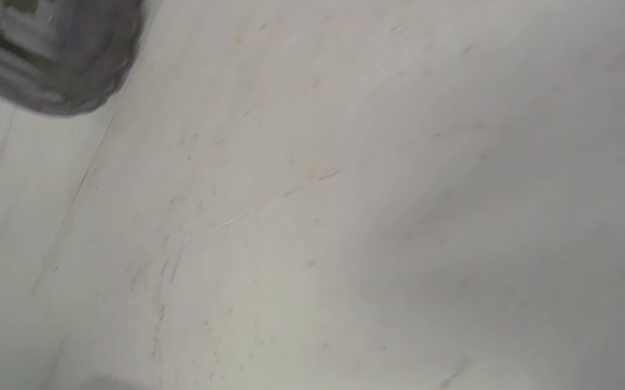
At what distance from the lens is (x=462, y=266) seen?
13.4 centimetres

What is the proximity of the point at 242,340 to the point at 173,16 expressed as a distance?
15.1 centimetres

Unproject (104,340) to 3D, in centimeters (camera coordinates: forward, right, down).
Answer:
(23.7, -11.1, 7.3)

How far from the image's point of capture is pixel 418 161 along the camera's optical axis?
148 mm

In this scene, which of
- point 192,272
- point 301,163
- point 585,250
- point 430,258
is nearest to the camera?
point 585,250

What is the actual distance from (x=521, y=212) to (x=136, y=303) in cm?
18.5

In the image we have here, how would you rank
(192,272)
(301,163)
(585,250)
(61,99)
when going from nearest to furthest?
(585,250) → (301,163) → (192,272) → (61,99)

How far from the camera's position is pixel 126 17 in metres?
0.239

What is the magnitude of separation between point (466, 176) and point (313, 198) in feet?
0.187

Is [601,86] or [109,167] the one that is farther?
[109,167]

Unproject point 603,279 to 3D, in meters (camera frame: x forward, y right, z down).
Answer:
(0.112, 0.076, 0.021)

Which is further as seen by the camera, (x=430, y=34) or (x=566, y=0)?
(x=430, y=34)

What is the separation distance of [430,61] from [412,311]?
0.076 meters

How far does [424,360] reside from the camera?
0.135m

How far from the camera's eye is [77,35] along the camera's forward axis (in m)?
0.226

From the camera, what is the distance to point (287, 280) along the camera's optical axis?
0.172 metres

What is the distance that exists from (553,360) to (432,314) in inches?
1.41

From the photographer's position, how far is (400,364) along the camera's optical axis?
13.9 cm

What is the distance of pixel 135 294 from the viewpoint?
226mm

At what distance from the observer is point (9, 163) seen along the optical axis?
1.084 ft

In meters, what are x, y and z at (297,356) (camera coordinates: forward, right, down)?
(0.164, -0.006, 0.057)

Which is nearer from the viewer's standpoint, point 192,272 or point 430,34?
point 430,34

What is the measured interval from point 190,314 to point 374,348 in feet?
0.308
